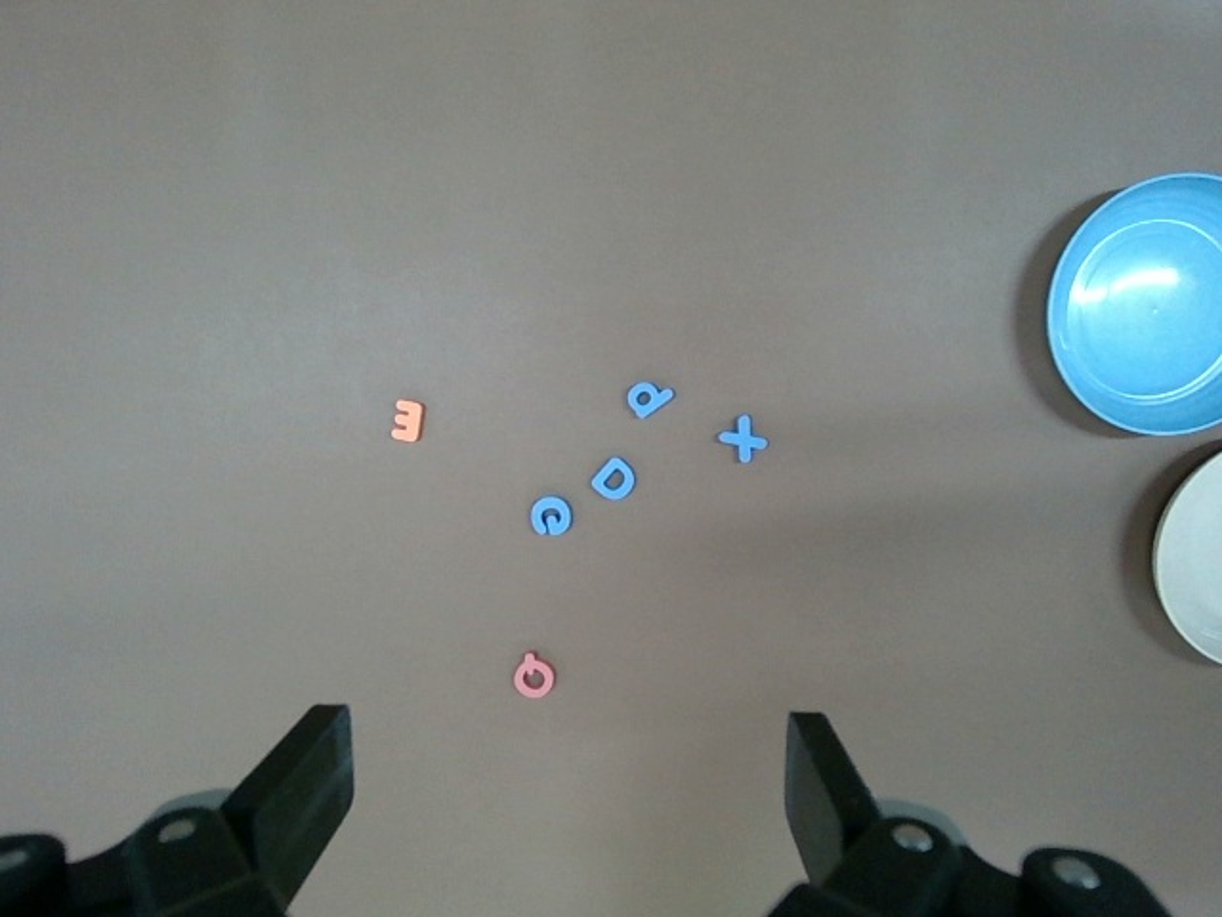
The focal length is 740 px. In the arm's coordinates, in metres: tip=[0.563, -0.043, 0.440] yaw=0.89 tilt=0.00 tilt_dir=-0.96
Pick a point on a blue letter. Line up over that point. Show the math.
Blue letter: pixel (617, 467)
Going straight down, the gripper lands at: (605, 494)
Error right in the picture: about 0.010 m
Error up in the picture: about 0.022 m
Picture right, in the arm's axes = (cos(yaw), sin(yaw)) = (cos(0.89), sin(0.89)) = (0.629, 0.777)
Picture up, in the arm's axes = (-sin(yaw), cos(yaw)) = (-0.777, 0.629)
Move = error right * picture right + error up * picture up = 0.010 * (0.629, 0.777) + 0.022 * (-0.777, 0.629) = (-0.011, 0.022) m
Goal = tip + move = (0.563, -0.043) + (-0.011, 0.022) = (0.552, -0.021) m
Length of the move = sqrt((-0.011)^2 + 0.022^2) = 0.025 m
Lined up before the move (within 0.02 m)? 0.025 >= 0.02, so no
